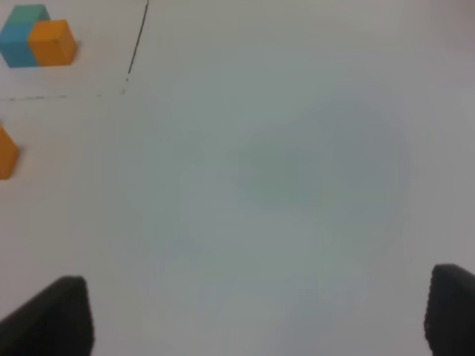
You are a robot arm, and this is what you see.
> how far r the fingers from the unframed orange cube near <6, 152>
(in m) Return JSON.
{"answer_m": 0.407}
